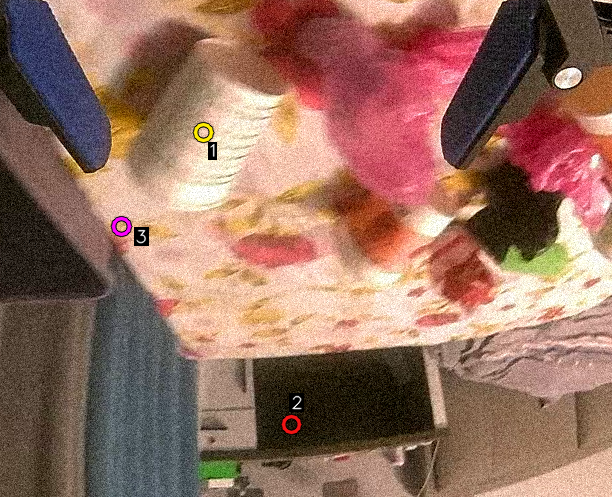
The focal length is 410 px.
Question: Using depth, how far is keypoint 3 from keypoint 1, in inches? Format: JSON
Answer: {"estimate_in": 7.4}

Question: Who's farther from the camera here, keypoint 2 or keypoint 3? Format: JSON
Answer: {"estimate": "keypoint 2"}

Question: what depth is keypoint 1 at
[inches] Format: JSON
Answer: {"estimate_in": 7.4}

